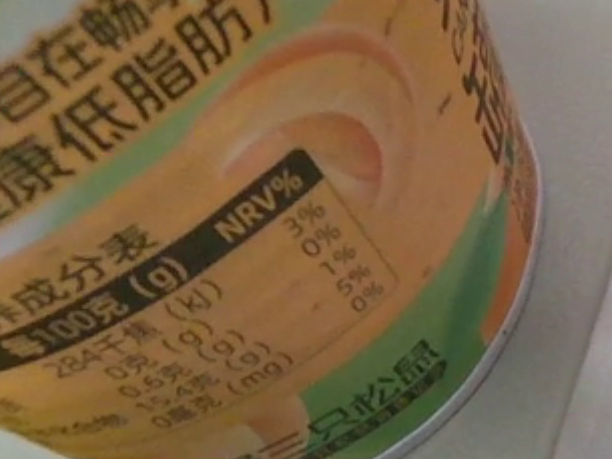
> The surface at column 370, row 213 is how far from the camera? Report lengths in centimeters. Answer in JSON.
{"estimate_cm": 6.3}
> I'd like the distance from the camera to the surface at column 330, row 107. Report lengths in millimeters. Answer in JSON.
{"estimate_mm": 55}
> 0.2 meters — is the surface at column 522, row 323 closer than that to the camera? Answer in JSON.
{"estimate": true}
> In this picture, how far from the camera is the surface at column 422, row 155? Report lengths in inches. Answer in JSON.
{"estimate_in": 2.6}
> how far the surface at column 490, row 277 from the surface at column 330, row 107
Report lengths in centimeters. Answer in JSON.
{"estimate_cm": 3.4}
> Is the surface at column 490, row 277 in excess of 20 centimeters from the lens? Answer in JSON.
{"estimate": false}
